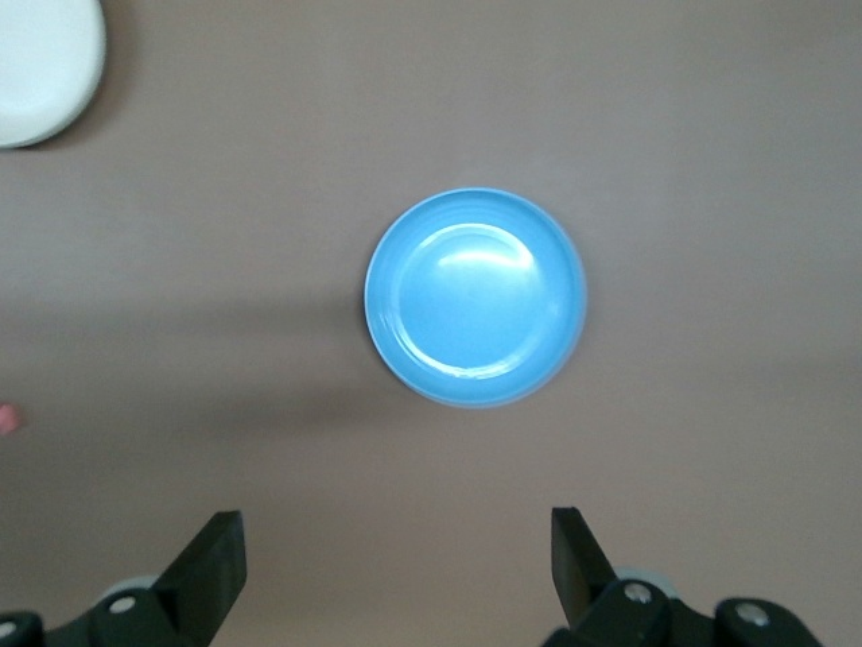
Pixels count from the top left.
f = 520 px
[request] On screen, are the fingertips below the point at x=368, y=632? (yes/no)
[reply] no
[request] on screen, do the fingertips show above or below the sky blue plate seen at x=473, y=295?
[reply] below
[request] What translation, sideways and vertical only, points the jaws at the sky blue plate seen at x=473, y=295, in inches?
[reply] 2.0 inches to the right, then 1.9 inches up
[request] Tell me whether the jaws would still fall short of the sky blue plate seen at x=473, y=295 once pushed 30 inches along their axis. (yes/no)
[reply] no
